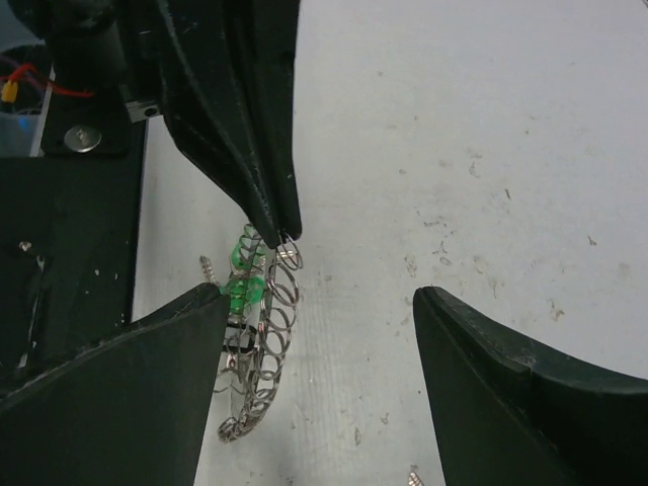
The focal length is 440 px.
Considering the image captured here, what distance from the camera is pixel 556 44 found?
22.60 inches

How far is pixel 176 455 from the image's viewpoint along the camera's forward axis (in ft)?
0.33

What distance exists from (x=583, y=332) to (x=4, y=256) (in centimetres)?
47.2

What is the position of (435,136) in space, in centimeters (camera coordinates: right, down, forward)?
(11.7, -11.2, 46.0)

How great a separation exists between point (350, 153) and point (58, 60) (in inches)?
10.70

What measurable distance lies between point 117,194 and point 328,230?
7.11 inches

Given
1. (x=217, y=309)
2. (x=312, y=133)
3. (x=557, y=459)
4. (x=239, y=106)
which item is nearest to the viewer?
(x=557, y=459)

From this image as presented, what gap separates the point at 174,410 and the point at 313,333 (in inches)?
9.61

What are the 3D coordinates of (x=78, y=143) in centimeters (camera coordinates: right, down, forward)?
(-21.4, -8.7, 38.2)

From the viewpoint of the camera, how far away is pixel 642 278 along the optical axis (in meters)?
0.41

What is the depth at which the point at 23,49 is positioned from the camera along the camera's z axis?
0.43m

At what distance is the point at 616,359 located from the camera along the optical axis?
36.8 cm

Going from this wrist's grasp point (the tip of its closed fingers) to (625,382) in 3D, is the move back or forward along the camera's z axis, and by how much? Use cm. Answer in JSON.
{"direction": "back", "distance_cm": 8.0}

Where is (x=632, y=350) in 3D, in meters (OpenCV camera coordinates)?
(0.267, 0.093, 0.374)

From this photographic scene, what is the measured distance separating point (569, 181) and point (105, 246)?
450 mm

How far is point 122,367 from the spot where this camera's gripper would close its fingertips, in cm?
7.8

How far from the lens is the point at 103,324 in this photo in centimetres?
31.9

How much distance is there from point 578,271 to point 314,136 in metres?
0.28

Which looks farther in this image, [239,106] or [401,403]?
[401,403]

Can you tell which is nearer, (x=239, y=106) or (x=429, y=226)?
(x=239, y=106)

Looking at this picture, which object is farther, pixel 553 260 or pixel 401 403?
pixel 553 260

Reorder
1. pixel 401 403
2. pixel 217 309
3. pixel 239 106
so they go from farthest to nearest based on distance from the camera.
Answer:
pixel 401 403, pixel 239 106, pixel 217 309

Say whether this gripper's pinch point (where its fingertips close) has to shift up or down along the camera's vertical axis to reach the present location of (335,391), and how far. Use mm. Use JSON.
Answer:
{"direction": "down", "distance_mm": 90}

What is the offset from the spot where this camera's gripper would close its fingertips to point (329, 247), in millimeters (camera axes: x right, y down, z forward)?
(6, -14, 228)

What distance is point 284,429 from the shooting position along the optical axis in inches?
11.95

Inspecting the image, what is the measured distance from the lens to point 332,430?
0.31m

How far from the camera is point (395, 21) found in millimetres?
543
